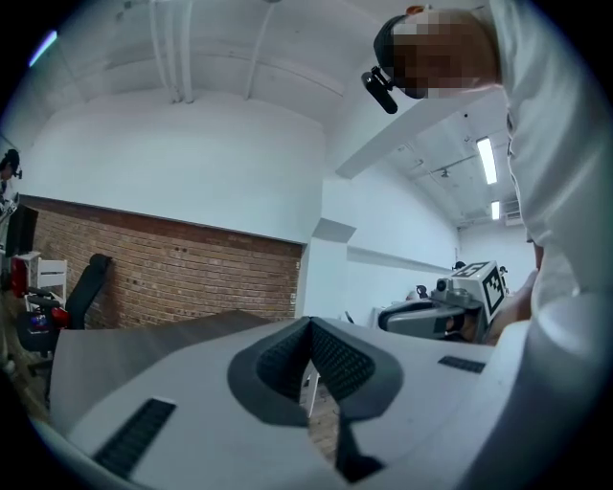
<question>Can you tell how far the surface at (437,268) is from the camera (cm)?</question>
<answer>approx. 245 centimeters</answer>
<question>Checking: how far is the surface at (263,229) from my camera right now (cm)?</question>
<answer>approx. 116 centimeters</answer>
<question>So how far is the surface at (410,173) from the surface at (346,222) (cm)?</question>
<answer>approx. 200 centimeters</answer>
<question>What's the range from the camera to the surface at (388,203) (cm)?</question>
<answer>approx. 187 centimeters</answer>
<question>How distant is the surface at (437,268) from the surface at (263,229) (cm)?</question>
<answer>approx. 346 centimeters</answer>
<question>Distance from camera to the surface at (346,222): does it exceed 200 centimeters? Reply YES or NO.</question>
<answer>NO</answer>
